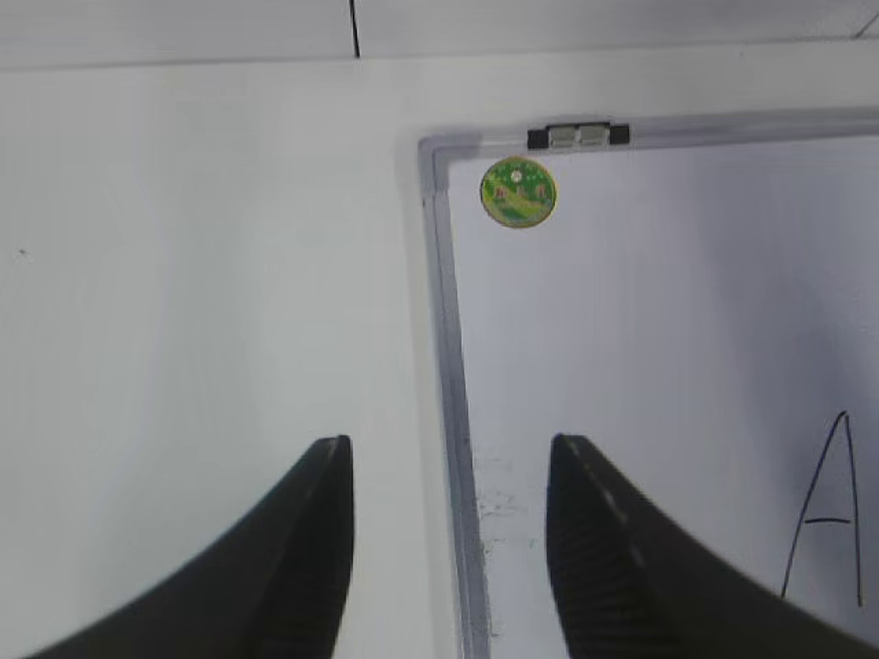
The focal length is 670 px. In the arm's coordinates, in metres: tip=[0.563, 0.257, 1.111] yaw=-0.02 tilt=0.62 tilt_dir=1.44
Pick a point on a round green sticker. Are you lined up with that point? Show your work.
Round green sticker: pixel (518, 190)
Going straight down, the gripper lands at: (405, 483)
Gap right in the image ≈ 0.075 m
Gap up in the image ≈ 0.202 m
Image right, in the arm's axes = (cos(yaw), sin(yaw)) = (cos(-0.02), sin(-0.02)) = (1.000, -0.020)
Image up, in the arm's axes = (-sin(yaw), cos(yaw)) = (0.020, 1.000)
Move = gap right · image right + gap up · image up = 0.075 · (1.000, -0.020) + 0.202 · (0.020, 1.000) = (0.079, 0.201) m
New position = tip + move = (0.563, 0.257) + (0.079, 0.201) = (0.642, 0.458) m
Length of the move = √(0.079² + 0.201²) = 0.216 m
Lined up (within 0.02 m)? 0.216 ≥ 0.02, so no
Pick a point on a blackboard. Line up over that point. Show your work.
Blackboard: pixel (646, 331)
Going straight down, the gripper lands at: (405, 483)
Gap right in the image ≈ 0.160 m
Gap up in the image ≈ 0.101 m
Image right, in the arm's axes = (cos(yaw), sin(yaw)) = (cos(-0.02), sin(-0.02)) = (1.000, -0.020)
Image up, in the arm's axes = (-sin(yaw), cos(yaw)) = (0.020, 1.000)
Move = gap right · image right + gap up · image up = 0.160 · (1.000, -0.020) + 0.101 · (0.020, 1.000) = (0.162, 0.098) m
New position = tip + move = (0.563, 0.257) + (0.162, 0.098) = (0.725, 0.355) m
Length of the move = √(0.162² + 0.098²) = 0.189 m
Lined up before the move (within 0.02 m)? 0.189 ≥ 0.02, so no
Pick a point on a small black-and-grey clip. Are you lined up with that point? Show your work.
Small black-and-grey clip: pixel (577, 135)
Going straight down, the gripper lands at: (405, 483)
Gap right in the image ≈ 0.118 m
Gap up in the image ≈ 0.244 m
Image right, in the arm's axes = (cos(yaw), sin(yaw)) = (cos(-0.02), sin(-0.02)) = (1.000, -0.020)
Image up, in the arm's axes = (-sin(yaw), cos(yaw)) = (0.020, 1.000)
Move = gap right · image right + gap up · image up = 0.118 · (1.000, -0.020) + 0.244 · (0.020, 1.000) = (0.123, 0.242) m
New position = tip + move = (0.563, 0.257) + (0.123, 0.242) = (0.686, 0.499) m
Length of the move = √(0.123² + 0.242²) = 0.271 m
Lined up (within 0.02 m)? 0.271 ≥ 0.02, so no
